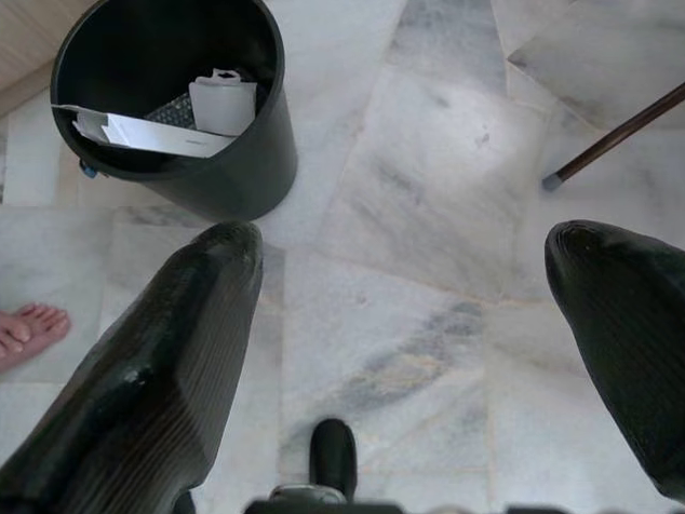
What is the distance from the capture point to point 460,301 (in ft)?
2.355

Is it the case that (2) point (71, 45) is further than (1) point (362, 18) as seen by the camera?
No

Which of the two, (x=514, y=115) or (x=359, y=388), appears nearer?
(x=359, y=388)

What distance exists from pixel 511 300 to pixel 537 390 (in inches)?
5.61

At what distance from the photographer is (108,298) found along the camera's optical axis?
2.521ft

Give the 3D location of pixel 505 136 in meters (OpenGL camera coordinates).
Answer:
(0.295, 0.219, -0.800)

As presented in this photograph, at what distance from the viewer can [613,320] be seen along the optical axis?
77 millimetres

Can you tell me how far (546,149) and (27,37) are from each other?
0.917 m

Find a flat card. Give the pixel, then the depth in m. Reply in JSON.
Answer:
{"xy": [138, 130], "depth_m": 0.555}

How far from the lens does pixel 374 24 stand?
0.859 meters

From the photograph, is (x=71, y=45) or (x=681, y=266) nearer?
(x=681, y=266)

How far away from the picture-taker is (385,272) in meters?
0.733

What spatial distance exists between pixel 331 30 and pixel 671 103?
1.946ft

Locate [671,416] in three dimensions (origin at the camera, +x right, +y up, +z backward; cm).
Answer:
(4.9, -2.4, -6.6)

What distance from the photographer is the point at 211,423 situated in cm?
7.2

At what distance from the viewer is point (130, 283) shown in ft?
2.524

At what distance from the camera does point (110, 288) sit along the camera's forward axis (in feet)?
2.530

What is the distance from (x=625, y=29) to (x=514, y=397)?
0.745 m
